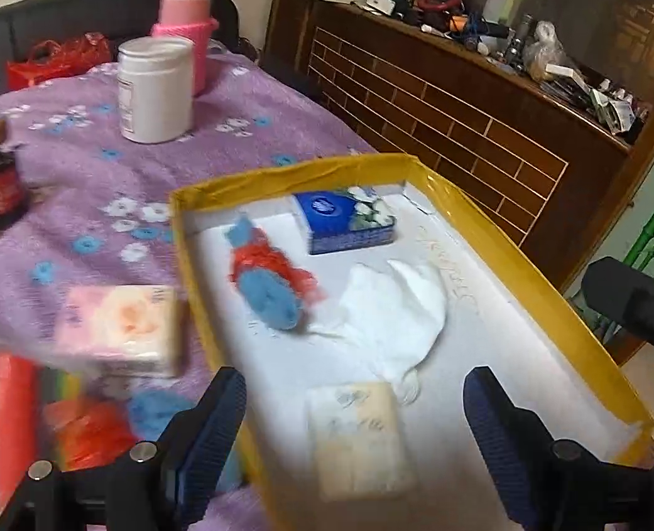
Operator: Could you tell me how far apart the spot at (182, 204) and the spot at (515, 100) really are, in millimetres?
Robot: Approx. 772mm
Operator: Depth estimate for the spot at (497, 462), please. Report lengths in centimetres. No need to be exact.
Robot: Approx. 8cm
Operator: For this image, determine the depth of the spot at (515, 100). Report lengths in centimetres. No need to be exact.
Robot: Approx. 74cm
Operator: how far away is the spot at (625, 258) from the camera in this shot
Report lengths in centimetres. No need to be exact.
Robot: Approx. 77cm
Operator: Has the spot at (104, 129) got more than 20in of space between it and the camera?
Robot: No
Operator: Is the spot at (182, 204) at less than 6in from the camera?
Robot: No
